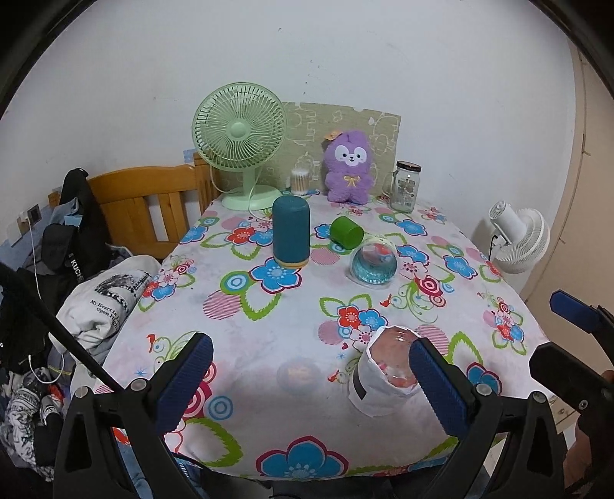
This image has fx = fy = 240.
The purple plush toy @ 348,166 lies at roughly 23.3 inches from the camera.
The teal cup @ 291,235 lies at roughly 13.9 inches from the camera.
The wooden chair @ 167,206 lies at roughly 27.0 inches from the camera.
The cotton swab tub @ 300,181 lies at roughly 26.0 inches from the camera.
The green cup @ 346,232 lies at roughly 16.5 inches from the camera.
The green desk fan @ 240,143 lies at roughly 17.4 inches from the camera.
